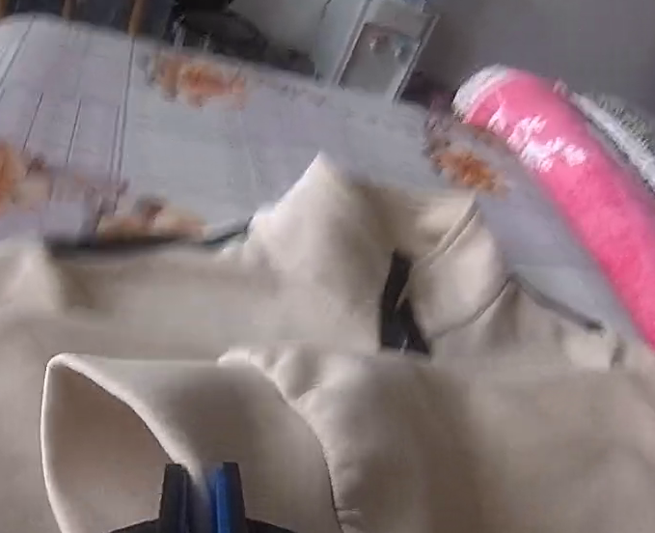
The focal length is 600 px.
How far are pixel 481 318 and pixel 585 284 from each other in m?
0.181

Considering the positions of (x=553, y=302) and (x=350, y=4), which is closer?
(x=553, y=302)

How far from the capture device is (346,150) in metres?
0.515

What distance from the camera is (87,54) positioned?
473 millimetres

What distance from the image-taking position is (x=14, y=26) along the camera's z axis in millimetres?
468

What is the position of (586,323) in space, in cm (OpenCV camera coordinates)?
(21.5, 4.0, 45.4)

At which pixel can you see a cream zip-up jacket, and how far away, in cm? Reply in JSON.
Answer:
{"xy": [486, 484], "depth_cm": 23.9}

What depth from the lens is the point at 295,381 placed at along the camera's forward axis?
7.45 inches

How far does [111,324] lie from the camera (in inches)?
9.99

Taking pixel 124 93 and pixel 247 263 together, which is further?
pixel 124 93

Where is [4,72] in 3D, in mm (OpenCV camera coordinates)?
(-245, -161, 400)

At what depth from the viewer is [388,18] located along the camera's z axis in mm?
1727

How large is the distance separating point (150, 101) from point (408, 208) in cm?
21.9

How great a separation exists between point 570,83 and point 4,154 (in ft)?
7.619

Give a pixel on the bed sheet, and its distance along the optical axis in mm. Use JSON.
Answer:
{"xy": [53, 126], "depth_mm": 372}

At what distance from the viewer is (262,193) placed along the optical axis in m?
0.412

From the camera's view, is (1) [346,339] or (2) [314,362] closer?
(2) [314,362]

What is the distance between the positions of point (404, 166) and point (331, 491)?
40.4 centimetres

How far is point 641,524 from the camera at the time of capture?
0.907ft
